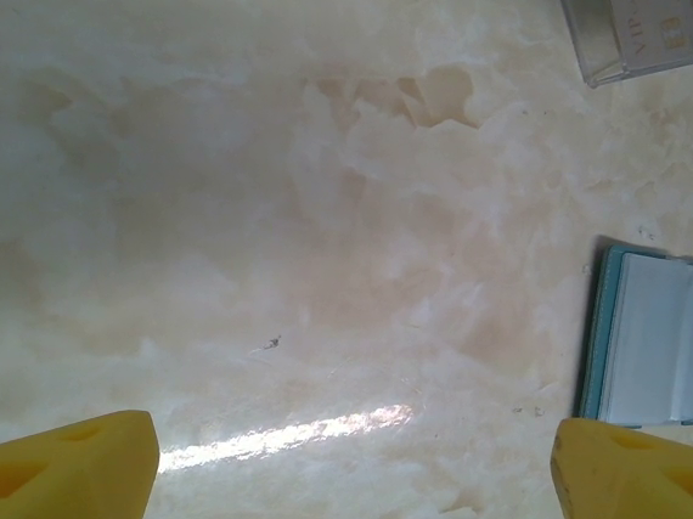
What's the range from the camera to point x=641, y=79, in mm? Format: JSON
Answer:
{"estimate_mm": 268}
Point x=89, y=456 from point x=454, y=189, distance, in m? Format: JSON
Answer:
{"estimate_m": 0.180}
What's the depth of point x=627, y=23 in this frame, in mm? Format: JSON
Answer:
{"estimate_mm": 214}
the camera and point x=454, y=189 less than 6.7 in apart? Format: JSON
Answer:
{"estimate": false}
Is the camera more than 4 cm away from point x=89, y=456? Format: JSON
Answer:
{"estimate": true}
